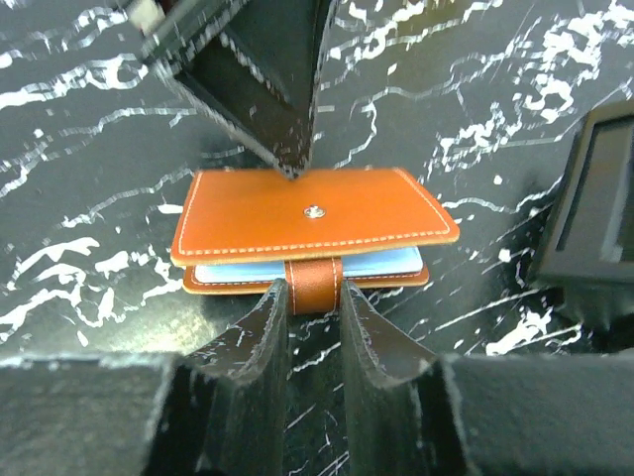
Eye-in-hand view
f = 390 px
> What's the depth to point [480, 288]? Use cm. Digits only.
19.3
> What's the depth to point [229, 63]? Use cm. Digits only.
13.5
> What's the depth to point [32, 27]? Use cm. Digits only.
24.3
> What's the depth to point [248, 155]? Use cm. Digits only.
21.6
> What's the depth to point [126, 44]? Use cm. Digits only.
24.5
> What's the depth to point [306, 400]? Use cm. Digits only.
16.2
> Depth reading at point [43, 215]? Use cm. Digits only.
18.8
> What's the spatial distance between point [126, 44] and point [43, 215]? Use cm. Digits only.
12.8
